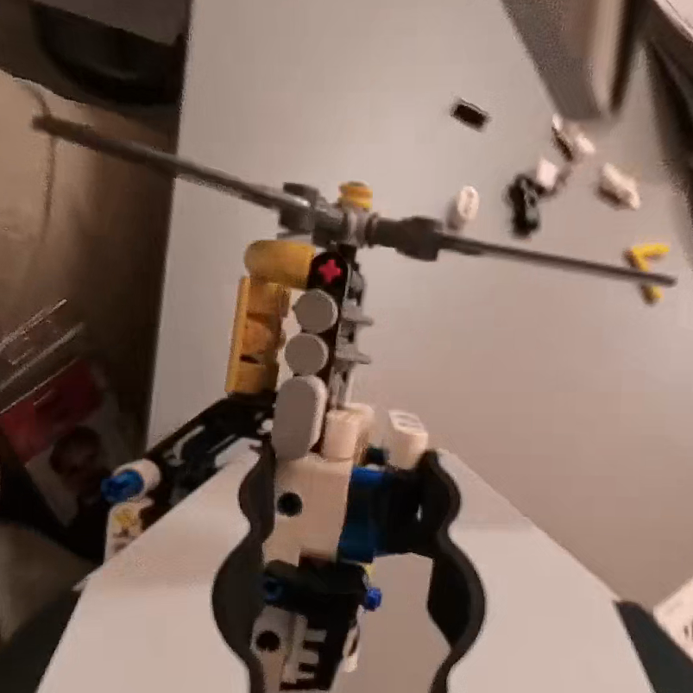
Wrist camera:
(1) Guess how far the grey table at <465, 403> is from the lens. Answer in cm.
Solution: About 29.2 centimeters from the camera.
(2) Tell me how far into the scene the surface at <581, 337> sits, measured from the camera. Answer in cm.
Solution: Somewhere near 32.7 centimeters.
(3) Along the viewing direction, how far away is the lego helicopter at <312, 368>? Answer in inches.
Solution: About 5.6 inches.
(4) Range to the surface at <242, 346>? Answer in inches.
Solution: Close to 6.2 inches.
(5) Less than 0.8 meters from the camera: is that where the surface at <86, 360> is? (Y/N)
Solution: Y
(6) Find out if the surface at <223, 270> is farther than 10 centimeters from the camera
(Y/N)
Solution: Y
